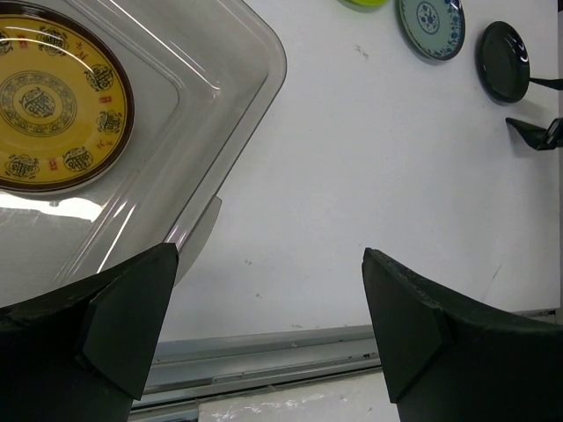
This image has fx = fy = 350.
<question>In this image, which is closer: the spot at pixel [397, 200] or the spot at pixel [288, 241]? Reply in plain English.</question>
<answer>The closer one is the spot at pixel [288, 241].</answer>
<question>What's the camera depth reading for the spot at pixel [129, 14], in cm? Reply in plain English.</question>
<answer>Looks like 34.6 cm.</answer>
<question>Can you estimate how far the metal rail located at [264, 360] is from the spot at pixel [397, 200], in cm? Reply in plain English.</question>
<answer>About 29.1 cm apart.</answer>
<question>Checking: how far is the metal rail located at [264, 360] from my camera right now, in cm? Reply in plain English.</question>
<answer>Estimated at 40.2 cm.</answer>
